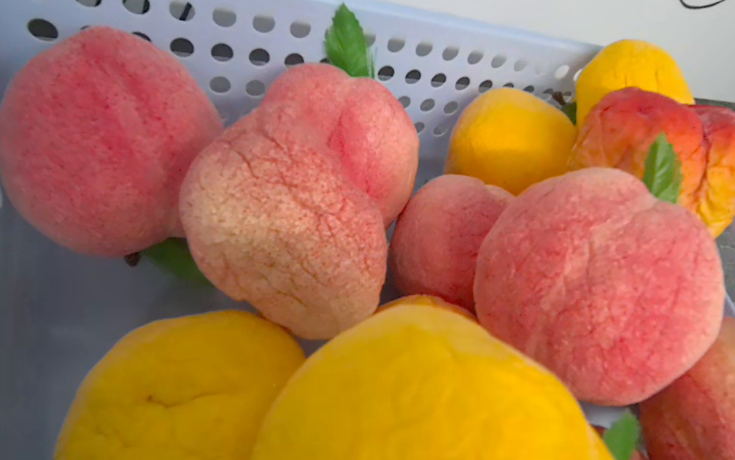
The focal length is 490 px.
Between the spot at (141, 109) and the spot at (319, 97), the more distant from the lens is the spot at (319, 97).
In camera coordinates, the spot at (661, 223) has a depth of 12.9 cm.
The range offset of the spot at (709, 69) beyond the spot at (17, 104) is 32.7 cm.
The distance between the lens and the spot at (77, 181) is 16.2 cm.
The spot at (141, 109) lies at a distance from the spot at (17, 104) of about 3.3 cm.
distance from the spot at (77, 181) to the spot at (661, 223) is roughly 17.3 cm
